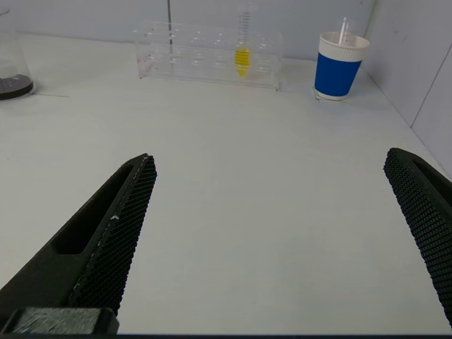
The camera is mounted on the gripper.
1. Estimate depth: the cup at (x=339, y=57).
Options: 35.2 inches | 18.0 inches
18.0 inches
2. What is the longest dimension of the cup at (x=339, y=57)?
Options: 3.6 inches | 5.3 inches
3.6 inches
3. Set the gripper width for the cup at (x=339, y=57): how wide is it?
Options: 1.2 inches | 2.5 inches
2.5 inches
